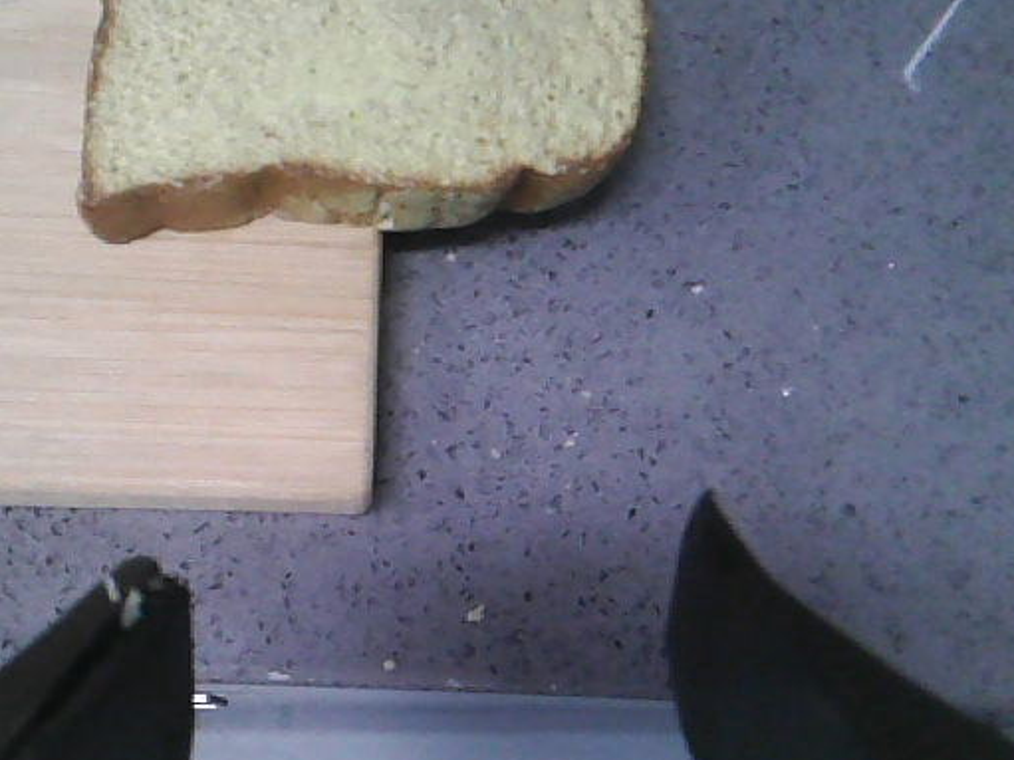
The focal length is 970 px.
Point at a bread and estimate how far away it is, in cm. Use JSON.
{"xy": [391, 64], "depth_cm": 24.4}
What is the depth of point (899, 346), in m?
0.255
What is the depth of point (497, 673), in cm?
22.1
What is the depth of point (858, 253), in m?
0.265
